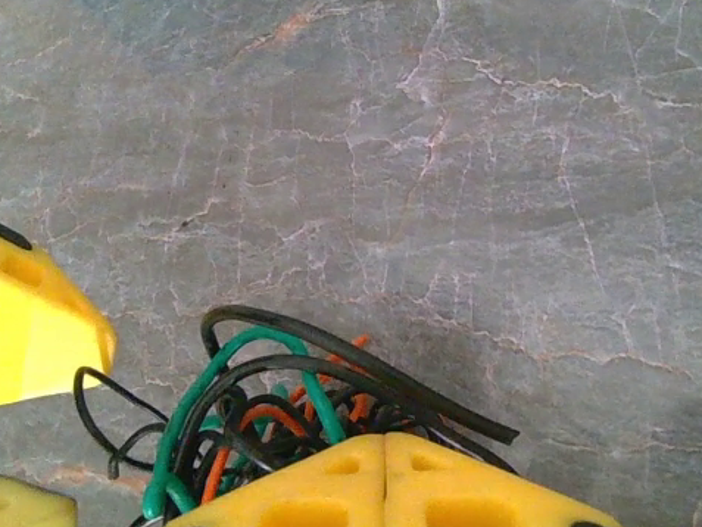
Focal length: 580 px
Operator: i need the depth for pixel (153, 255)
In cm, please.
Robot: 21.7 centimetres.
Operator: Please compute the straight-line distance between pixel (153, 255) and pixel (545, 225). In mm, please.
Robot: 143 millimetres.
